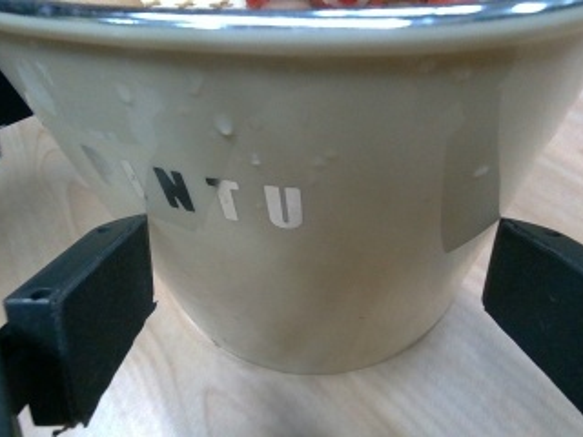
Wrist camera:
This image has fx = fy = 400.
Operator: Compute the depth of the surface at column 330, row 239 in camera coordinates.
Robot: 8.5 centimetres
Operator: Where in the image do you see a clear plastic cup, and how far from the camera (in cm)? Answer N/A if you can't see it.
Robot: N/A
